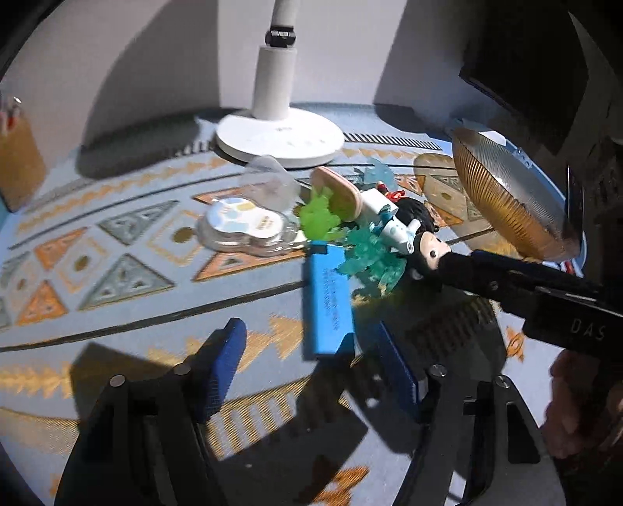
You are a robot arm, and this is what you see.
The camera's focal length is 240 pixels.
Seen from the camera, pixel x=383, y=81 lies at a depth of 33.0 cm.
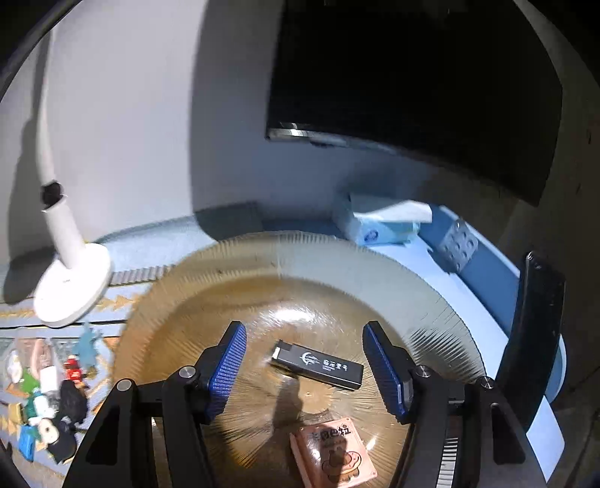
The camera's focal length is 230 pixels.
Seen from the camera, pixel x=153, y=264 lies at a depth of 26.9 cm.
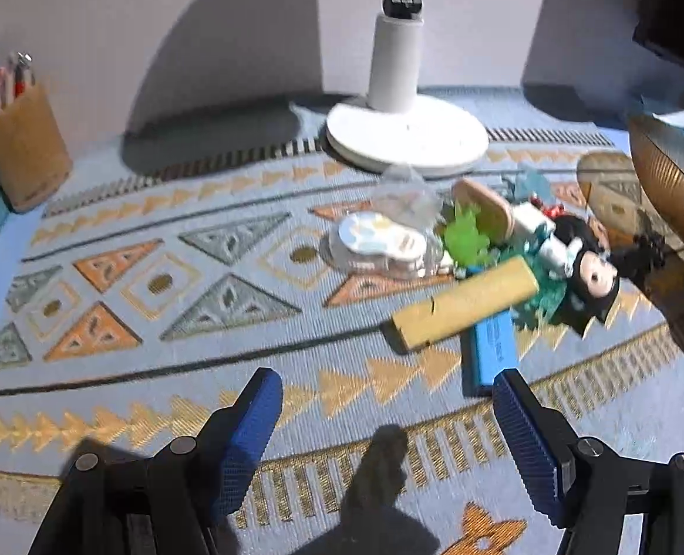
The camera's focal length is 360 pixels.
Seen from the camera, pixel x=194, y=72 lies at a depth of 32.5 cm.
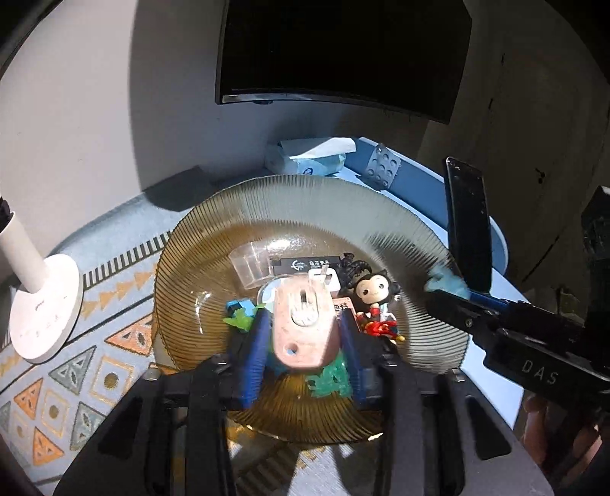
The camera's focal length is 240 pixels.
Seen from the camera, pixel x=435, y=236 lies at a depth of 22.5 cm.
